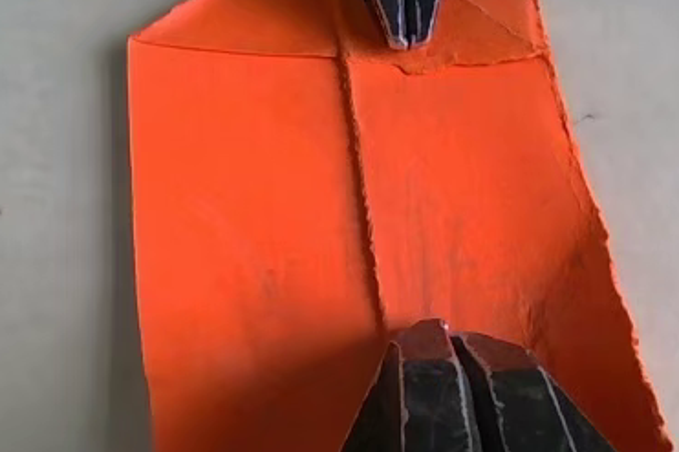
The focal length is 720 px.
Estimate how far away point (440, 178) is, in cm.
11.9
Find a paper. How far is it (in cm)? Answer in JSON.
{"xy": [337, 187], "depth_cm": 11.6}
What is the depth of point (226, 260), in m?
0.109
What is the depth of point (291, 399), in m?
0.102
